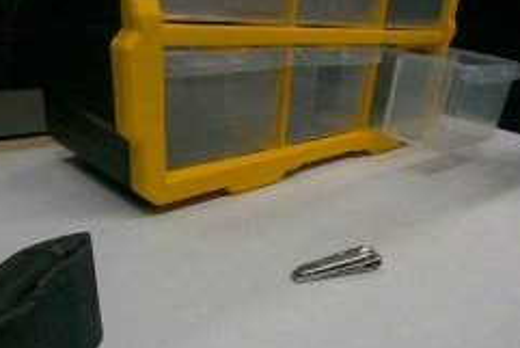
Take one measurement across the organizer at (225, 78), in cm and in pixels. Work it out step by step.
True span ≈ 41.7 cm
Edge pixels: (44, 90), (505, 90)
Apparent span = 505 - 44 = 461 px
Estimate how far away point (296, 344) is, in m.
0.221
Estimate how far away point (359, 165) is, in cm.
45.8
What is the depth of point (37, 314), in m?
0.073
